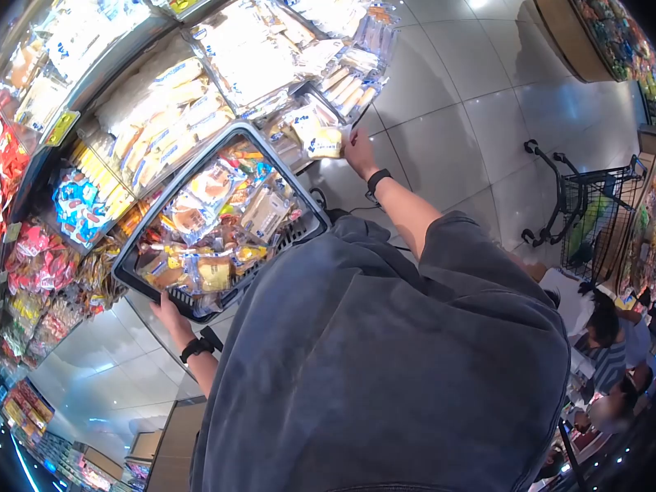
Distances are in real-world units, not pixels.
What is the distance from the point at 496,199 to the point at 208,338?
195.0cm

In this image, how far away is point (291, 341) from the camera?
0.274 metres

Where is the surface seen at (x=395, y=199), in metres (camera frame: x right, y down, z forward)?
(0.129, -0.089, 0.462)

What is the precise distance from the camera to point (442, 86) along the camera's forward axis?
1.235 metres

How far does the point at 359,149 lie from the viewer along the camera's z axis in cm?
57.2

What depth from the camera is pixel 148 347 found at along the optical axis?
151.6cm

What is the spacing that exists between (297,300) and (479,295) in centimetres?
21.8

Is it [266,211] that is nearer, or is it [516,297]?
[516,297]

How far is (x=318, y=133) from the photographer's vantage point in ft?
2.145

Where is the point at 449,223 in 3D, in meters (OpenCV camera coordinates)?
(0.168, -0.031, 0.321)

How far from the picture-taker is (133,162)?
0.405 m

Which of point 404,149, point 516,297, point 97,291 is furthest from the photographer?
point 404,149

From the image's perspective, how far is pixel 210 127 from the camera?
0.436 metres

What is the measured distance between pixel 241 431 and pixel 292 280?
21.2 centimetres

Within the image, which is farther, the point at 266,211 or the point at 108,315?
the point at 108,315

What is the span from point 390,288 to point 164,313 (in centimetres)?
50.3

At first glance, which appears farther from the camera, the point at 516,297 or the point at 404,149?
the point at 404,149

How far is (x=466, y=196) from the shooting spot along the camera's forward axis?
1.420 meters

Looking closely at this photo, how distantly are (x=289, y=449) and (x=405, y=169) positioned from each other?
4.689 feet

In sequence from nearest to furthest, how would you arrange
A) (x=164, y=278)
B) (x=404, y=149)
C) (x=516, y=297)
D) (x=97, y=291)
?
(x=516, y=297), (x=164, y=278), (x=97, y=291), (x=404, y=149)

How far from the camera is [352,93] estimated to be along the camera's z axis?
0.613 meters

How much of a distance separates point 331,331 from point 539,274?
1.479m

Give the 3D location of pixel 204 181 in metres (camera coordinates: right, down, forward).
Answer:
(-0.260, -0.135, 0.475)
